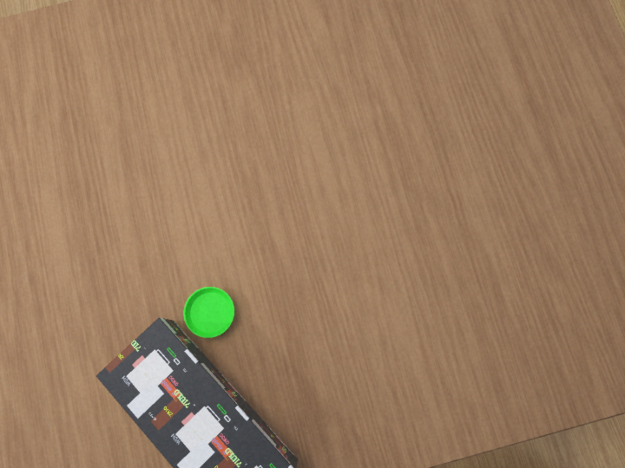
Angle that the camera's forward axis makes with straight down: 12 deg
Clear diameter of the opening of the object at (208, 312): 57 millimeters
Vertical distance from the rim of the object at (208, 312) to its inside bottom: 9 millimeters
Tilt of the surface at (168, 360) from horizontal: 0 deg
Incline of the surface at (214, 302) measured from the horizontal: 0 deg
